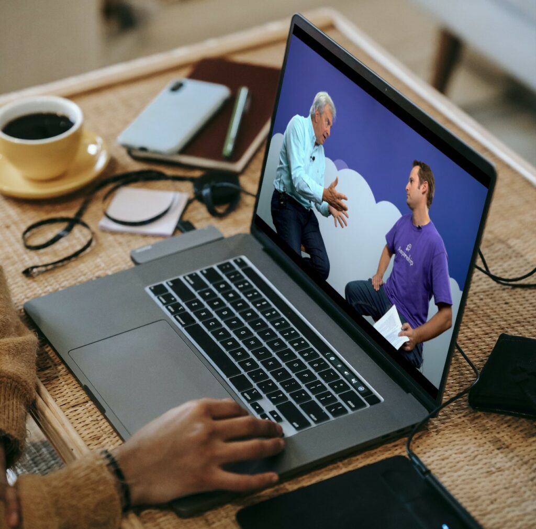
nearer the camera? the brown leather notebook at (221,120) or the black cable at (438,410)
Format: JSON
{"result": "black cable"}
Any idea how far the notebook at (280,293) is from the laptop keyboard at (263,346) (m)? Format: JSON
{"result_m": 0.078}
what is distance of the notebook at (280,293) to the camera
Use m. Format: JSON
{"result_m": 1.114}
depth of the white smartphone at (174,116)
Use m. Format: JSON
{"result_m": 1.348}
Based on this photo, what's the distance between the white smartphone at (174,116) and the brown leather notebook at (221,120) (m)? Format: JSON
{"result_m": 0.057}
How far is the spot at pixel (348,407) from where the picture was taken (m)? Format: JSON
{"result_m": 1.004}
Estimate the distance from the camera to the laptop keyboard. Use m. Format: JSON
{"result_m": 1.055}
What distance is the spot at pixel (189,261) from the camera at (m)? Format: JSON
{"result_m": 1.160}
